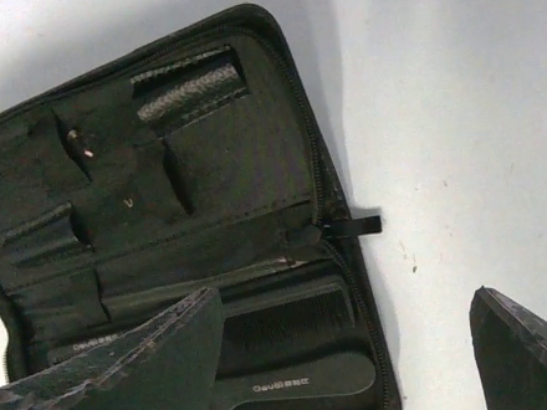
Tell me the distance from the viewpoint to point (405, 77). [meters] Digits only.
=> 0.255
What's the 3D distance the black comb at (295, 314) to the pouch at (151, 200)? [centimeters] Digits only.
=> 9.3
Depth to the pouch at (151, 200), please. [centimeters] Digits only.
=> 28.0
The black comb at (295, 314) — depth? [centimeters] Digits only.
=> 26.0
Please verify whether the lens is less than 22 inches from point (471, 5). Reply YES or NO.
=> YES.
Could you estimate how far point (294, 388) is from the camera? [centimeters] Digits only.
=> 25.6
